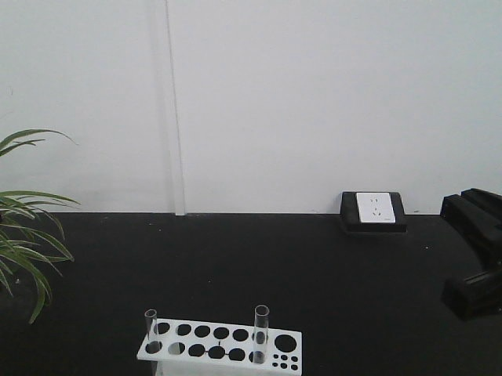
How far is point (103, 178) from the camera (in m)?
1.026
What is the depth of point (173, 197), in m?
1.033
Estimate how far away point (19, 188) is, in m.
1.037
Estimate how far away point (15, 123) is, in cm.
95.5
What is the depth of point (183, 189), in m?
1.019
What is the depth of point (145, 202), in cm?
104.6
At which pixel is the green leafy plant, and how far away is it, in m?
(23, 240), 0.679 m
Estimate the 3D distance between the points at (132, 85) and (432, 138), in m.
0.745
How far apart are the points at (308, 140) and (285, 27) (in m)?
0.268
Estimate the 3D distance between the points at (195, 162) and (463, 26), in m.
0.688
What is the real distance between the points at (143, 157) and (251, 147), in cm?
27.7
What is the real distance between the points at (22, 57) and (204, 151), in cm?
46.7
